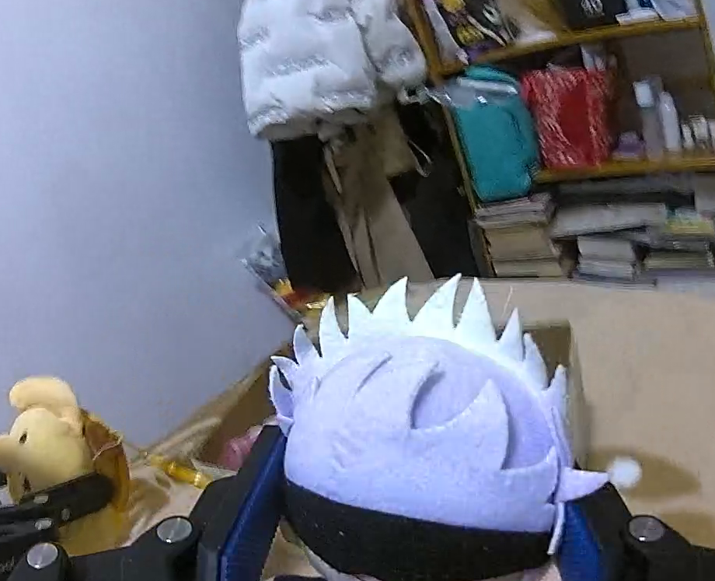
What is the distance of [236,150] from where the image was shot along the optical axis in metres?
1.401

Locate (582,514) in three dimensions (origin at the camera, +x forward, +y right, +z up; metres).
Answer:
(0.075, 0.041, -0.042)

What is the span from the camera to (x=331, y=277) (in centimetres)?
133.6

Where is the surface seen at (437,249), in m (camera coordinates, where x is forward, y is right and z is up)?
(1.344, 0.226, 0.117)

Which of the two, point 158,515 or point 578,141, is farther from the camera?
point 578,141

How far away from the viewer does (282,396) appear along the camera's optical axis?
0.123 metres

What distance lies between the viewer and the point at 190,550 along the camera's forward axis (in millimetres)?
70

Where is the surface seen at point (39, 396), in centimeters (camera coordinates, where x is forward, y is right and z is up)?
(21.8, -17.8, -5.5)

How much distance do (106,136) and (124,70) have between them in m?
0.205

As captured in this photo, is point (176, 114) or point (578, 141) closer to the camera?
point (578, 141)

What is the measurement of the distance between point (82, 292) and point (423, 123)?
106.7 centimetres

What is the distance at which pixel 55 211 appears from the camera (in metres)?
1.079

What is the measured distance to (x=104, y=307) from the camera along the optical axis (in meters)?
1.178

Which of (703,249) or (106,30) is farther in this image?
(106,30)

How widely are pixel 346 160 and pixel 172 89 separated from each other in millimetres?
584

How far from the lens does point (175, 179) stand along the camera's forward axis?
4.235ft

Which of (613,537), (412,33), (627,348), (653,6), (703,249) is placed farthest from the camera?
(412,33)

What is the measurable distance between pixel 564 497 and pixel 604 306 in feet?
1.592

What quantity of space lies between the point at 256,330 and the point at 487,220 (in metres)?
0.774

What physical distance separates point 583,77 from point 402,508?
1.103 m

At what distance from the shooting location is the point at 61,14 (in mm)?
1006

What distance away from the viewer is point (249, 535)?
8.0 cm

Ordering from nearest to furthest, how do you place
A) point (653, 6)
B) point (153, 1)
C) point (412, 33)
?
point (653, 6), point (412, 33), point (153, 1)
